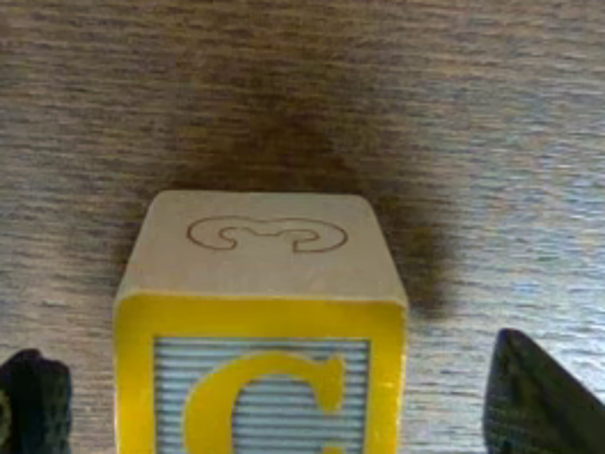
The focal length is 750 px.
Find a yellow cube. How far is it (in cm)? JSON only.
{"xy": [262, 299], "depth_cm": 8.0}
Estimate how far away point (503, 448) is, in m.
0.087
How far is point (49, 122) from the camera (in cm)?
11.0
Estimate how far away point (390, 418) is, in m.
0.082
